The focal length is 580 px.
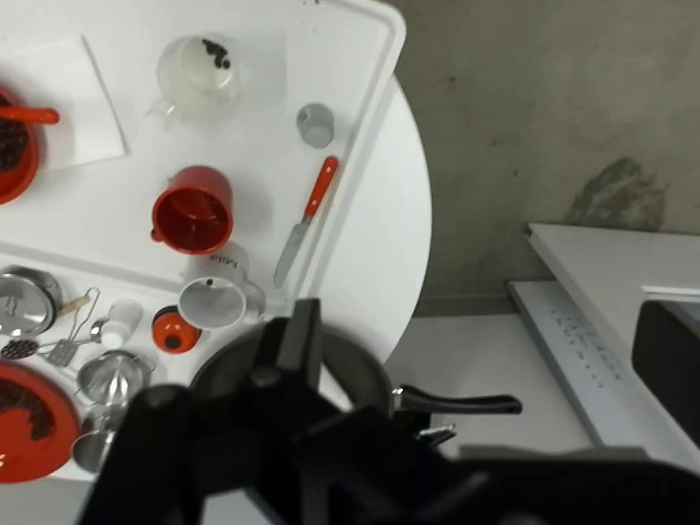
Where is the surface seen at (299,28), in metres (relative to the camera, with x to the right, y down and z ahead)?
(-0.057, -0.264, 0.652)

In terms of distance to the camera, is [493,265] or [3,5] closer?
[3,5]

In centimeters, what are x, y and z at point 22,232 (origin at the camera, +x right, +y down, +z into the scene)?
(-41.0, -3.7, 73.8)

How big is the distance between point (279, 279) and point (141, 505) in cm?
72.2

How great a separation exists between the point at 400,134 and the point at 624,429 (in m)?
0.764

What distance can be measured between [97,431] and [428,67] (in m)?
1.059

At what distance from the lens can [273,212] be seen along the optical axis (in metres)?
0.760

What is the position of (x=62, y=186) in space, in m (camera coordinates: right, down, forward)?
(-0.349, -0.093, 0.713)

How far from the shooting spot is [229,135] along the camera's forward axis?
704 millimetres

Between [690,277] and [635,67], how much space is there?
0.545 m

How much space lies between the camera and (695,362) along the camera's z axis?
0.430 ft

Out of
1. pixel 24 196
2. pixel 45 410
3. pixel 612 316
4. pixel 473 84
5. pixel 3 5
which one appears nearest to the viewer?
pixel 3 5

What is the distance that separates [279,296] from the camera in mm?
822

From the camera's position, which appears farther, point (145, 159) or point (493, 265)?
point (493, 265)

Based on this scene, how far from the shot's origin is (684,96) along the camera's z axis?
1.497 m

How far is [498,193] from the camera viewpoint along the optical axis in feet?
5.216

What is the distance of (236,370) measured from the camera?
82.0 cm

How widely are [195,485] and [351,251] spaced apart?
2.287ft

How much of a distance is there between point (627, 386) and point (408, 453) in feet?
4.222

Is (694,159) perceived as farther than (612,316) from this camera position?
Yes

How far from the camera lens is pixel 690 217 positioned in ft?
5.550

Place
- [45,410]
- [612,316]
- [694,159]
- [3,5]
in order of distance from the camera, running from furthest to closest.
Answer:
[694,159] > [612,316] > [45,410] > [3,5]

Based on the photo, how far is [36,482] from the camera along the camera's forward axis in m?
0.959
